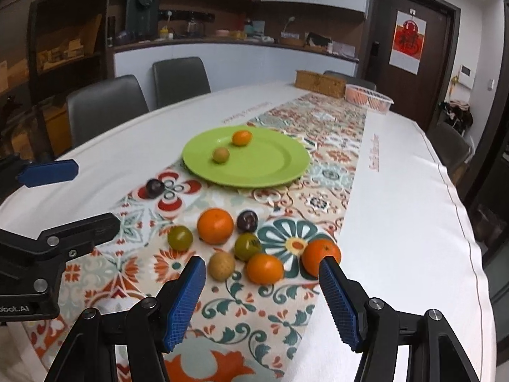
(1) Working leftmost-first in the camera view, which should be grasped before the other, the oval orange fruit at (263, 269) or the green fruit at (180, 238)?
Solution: the green fruit
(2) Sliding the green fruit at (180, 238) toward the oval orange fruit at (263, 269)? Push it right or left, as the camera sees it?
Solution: right
